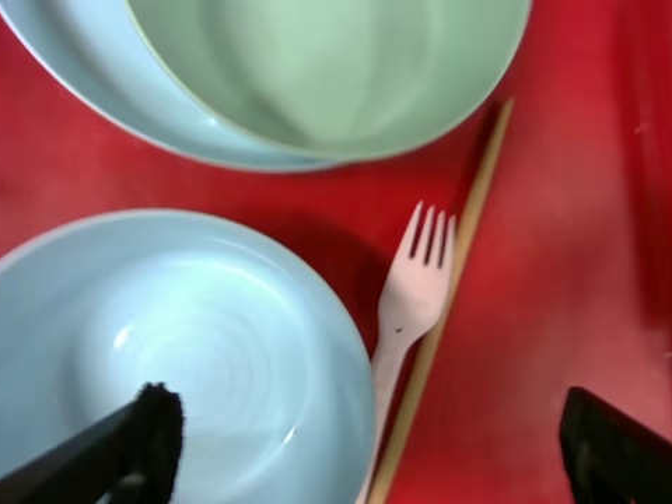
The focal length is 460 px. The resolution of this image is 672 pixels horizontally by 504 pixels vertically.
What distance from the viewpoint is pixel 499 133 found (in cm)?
18.0

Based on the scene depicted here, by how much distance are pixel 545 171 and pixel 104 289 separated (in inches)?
6.92

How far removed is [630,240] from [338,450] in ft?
0.516

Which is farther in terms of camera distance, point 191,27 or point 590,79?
point 590,79

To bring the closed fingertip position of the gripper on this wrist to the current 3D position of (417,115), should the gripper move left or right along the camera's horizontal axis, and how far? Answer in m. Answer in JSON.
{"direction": "right", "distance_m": 0.023}

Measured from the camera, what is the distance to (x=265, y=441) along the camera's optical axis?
16.9 cm

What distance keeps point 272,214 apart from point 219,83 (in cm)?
5.0

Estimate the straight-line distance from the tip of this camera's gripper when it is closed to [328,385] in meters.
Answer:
0.062

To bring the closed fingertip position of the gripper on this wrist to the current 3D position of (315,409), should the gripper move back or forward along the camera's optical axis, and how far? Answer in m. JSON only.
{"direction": "forward", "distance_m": 0.064}

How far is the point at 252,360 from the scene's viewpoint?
0.168 meters

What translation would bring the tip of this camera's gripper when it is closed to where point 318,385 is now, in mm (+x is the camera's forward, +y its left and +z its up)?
(65, 13, -13)

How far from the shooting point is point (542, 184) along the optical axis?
188mm

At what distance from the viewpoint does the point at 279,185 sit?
6.82 inches

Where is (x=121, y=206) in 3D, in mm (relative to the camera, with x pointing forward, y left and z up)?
(166, 75, 16)

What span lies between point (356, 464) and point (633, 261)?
6.05 inches

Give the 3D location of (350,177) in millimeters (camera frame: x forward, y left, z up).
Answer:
(176, -6, 29)

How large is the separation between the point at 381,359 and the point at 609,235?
0.383 ft

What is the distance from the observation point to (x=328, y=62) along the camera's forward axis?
17.1 centimetres

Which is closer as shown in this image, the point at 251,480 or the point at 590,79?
the point at 251,480

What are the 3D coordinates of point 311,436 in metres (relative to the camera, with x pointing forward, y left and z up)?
(0.158, 0.008, -0.064)

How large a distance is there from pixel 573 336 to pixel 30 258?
0.200m

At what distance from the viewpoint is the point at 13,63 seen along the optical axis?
6.31 inches

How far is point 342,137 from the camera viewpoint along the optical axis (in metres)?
0.168

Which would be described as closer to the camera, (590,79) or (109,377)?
(109,377)

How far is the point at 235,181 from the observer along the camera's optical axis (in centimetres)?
17.1
